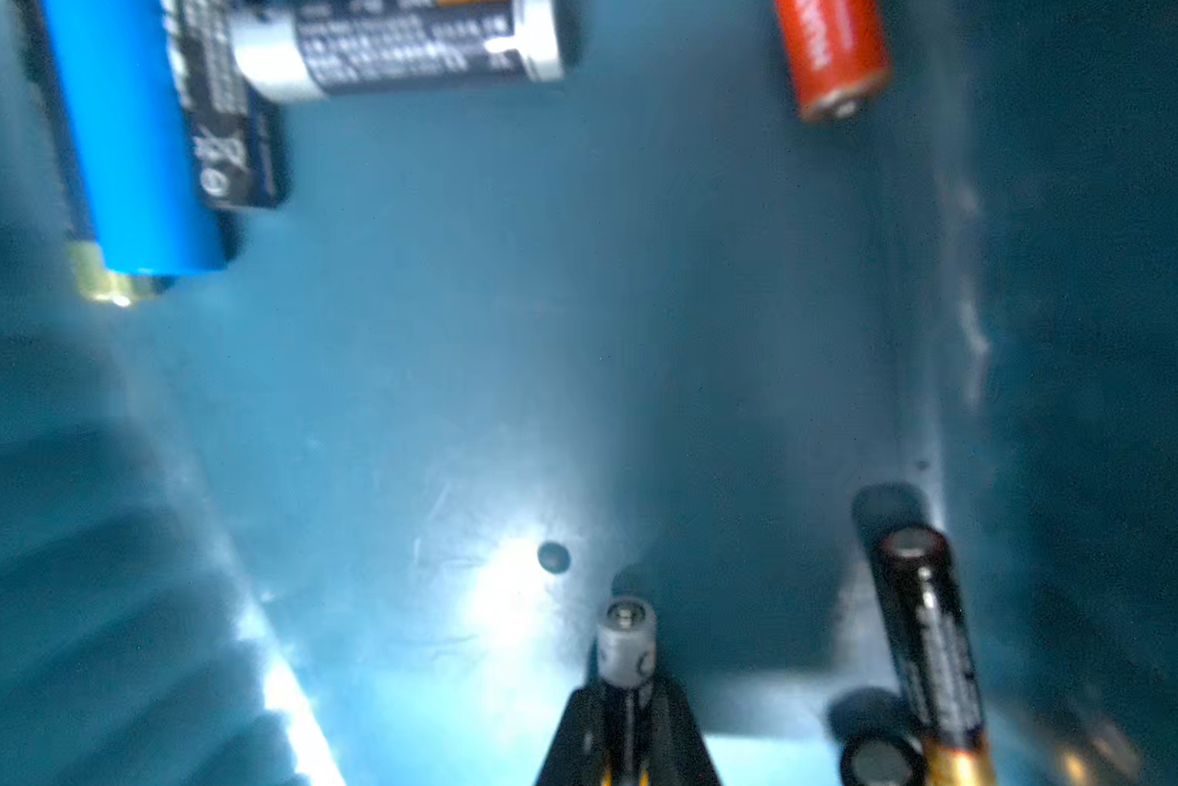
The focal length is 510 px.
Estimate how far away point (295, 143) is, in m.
0.075
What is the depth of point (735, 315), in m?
0.074
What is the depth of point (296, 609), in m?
0.101
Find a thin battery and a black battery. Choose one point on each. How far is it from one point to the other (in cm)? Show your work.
Thin battery: pixel (418, 35), depth ≈ 6.2 cm
Black battery: pixel (230, 118), depth ≈ 6.8 cm
Difference in the image plane ≈ 2.8 cm
Depth difference = 6.8 - 6.2 = 0.6 cm
Distance = sqrt(difference in the image plane^2 + depth difference^2) = sqrt(2.8^2 + 0.6^2) = 2.9 cm
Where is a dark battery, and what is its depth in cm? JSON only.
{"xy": [922, 614], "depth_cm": 8.2}
